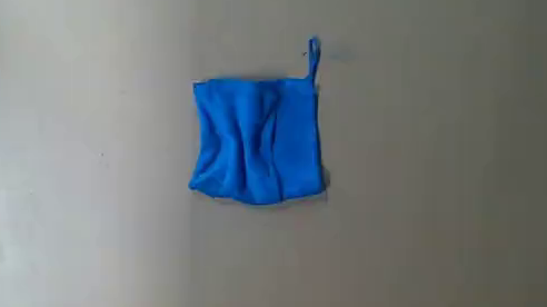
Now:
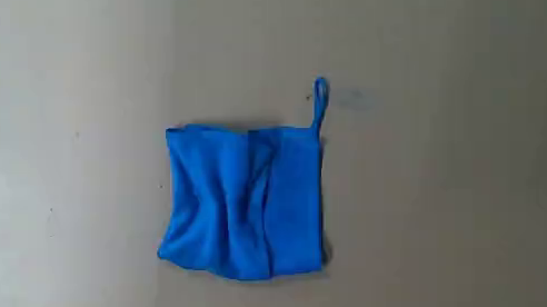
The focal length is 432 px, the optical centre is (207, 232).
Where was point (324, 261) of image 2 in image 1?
[323, 187]
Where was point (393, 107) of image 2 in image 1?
[372, 58]
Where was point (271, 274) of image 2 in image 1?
[281, 198]
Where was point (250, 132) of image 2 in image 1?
[260, 83]
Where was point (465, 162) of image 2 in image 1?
[433, 101]
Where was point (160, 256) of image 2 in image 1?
[191, 187]
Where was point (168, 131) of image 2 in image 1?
[195, 85]
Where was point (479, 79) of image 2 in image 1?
[440, 33]
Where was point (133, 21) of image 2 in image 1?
[165, 0]
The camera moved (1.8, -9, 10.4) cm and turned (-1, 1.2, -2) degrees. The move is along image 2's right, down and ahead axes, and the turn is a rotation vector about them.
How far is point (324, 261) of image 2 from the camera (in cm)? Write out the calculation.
In image 1: (323, 187)
Lens distortion: small
Corrected for the turn = (323, 187) rotated by (1, -1.2, 2) degrees = (315, 184)
Shift in y = 184 − 261 = -77 px
Pixels from centre = 184 − 232 = -48 px
Depth = (focal length × move down − pixels from centre × move ahead) / shift = (432 × (-9) − (-48) × 10.4) / (-77) = (-3888 − (-499.2)) / (-77) = -3388.8 / (-77) = 44.0 cm
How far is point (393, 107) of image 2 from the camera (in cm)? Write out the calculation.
In image 1: (372, 58)
Lens distortion: small
Corrected for the turn = (372, 58) rotated by (1, -1.2, 2) degrees = (369, 56)
Shift in y = 56 − 107 = -51 px
Pixels from centre = 56 − 232 = -176 px
Depth = (focal length × move down − pixels from centre × move ahead) / shift = (432 × (-9) − (-176) × 10.4) / (-51) = (-3888 − (-1830.4)) / (-51) = -2057.6 / (-51) = 40.3 cm
